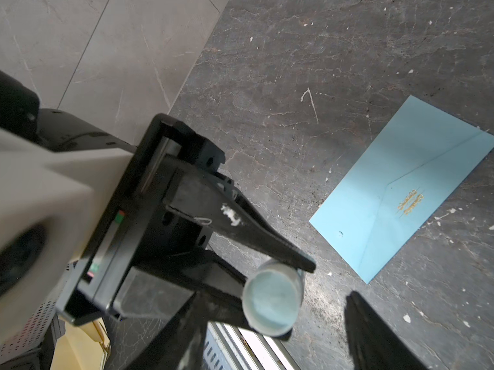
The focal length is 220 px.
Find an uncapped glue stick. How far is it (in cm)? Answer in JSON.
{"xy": [271, 304], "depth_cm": 8.6}
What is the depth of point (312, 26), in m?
0.405
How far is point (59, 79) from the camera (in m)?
0.475
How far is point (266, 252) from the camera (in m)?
0.106
